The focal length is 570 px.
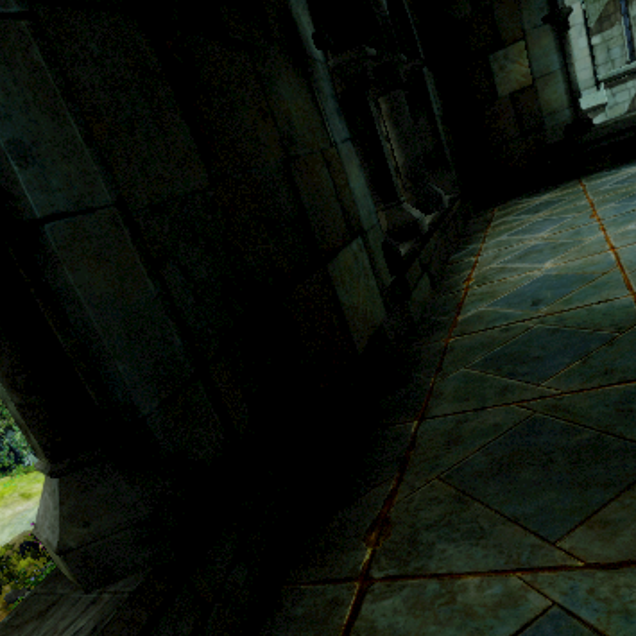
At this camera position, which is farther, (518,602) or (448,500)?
(448,500)

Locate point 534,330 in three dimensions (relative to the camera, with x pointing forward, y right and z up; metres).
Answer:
(2.63, 1.01, -0.07)

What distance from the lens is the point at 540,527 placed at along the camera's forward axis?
137 centimetres

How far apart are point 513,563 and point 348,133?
92.4 inches

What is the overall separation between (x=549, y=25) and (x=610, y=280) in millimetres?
4141

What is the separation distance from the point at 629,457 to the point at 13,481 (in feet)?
74.2

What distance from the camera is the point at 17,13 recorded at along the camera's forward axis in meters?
1.25

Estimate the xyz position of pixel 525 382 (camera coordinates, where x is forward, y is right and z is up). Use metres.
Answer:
(2.17, 0.80, -0.26)

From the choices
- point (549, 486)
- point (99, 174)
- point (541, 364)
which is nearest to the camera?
point (99, 174)

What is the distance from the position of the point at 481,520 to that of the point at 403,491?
0.32 m

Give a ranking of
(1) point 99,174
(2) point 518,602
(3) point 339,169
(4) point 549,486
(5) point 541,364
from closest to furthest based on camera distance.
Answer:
(2) point 518,602 < (1) point 99,174 < (4) point 549,486 < (5) point 541,364 < (3) point 339,169

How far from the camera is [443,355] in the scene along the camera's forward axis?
109 inches

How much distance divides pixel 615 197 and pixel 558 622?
14.1 ft

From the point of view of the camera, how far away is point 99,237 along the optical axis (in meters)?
1.27

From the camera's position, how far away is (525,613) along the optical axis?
1136 millimetres

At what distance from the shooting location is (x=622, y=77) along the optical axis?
1923 cm

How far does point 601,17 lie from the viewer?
62.3 ft

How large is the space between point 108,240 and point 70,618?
786mm

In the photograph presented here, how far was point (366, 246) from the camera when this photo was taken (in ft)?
9.54

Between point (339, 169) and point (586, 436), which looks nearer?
point (586, 436)

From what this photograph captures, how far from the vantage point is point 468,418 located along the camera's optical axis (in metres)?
2.06

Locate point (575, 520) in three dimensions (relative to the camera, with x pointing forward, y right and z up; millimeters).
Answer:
(1350, 643, -505)
